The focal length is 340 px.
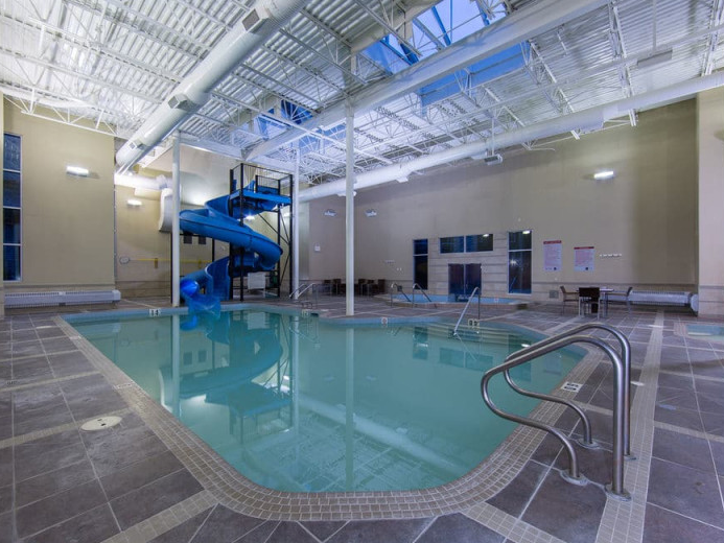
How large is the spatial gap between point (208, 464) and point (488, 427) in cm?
208

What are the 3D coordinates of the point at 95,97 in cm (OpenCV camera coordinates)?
(-631, -413, 804)

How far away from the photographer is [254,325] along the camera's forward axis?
7.75 metres

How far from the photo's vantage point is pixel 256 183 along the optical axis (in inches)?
430

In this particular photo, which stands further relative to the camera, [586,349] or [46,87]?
[46,87]

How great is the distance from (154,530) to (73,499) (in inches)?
21.4

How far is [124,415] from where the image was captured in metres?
2.60

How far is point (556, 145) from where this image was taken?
33.3ft

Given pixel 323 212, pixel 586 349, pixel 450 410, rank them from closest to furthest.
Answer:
1. pixel 450 410
2. pixel 586 349
3. pixel 323 212

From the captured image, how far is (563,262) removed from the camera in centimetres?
1006

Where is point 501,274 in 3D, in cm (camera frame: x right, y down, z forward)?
(471, 9, 1137)

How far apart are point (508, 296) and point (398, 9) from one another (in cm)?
876

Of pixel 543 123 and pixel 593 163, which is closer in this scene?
pixel 543 123

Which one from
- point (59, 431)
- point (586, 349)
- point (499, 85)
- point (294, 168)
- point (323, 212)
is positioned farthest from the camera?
point (323, 212)

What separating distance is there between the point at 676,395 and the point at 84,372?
18.8ft

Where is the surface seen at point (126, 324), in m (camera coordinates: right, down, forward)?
(-5.23, 1.17, 7.55)

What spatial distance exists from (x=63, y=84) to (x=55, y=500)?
31.0ft

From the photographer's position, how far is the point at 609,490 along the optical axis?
63.6 inches

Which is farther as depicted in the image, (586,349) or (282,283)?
(282,283)

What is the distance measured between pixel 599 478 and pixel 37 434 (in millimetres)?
3422

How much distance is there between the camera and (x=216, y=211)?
1055 cm

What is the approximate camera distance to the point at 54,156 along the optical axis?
29.8 feet

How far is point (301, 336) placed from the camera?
20.9 feet
